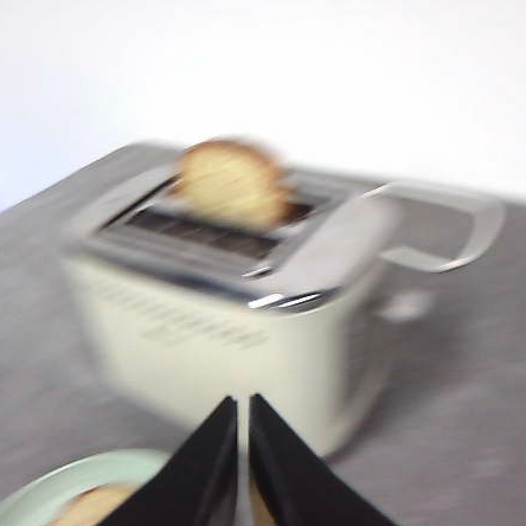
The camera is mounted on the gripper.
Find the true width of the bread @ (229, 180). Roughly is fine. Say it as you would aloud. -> six centimetres
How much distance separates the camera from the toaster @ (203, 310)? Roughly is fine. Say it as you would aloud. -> thirty-six centimetres
